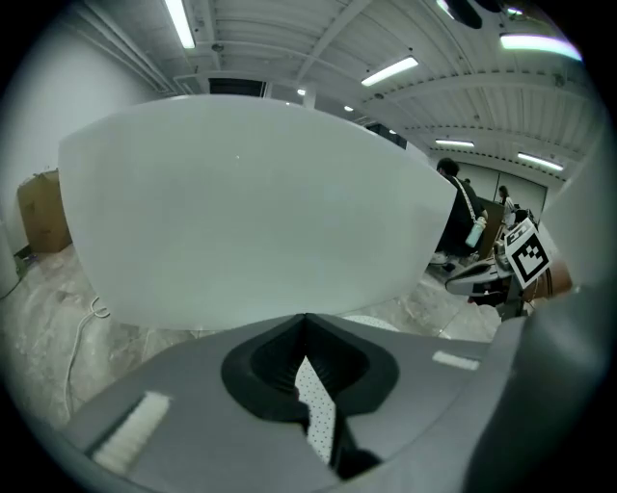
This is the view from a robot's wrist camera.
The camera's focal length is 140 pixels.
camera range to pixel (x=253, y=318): 0.423 m
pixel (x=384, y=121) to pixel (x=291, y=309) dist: 5.589 m
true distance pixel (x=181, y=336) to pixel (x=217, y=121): 0.572 m
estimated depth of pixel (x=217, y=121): 0.189 m
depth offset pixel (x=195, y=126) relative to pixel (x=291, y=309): -0.278 m
